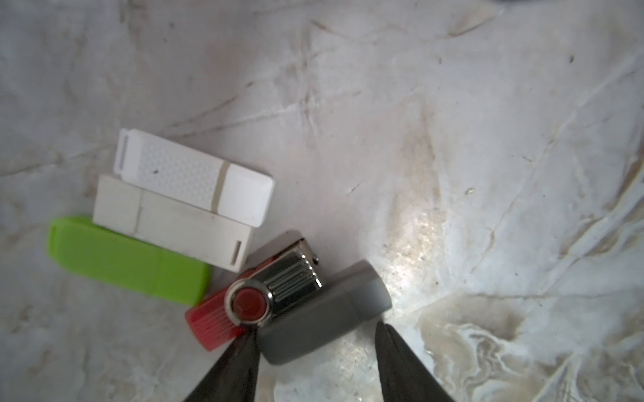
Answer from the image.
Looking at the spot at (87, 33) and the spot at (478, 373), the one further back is the spot at (478, 373).
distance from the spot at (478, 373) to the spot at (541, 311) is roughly 3.6cm
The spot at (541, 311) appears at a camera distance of 9.4cm.
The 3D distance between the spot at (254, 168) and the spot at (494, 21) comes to 9.6cm.
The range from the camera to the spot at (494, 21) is 7.7cm.
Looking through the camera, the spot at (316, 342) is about 8.1cm away.
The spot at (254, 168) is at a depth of 8.1cm.
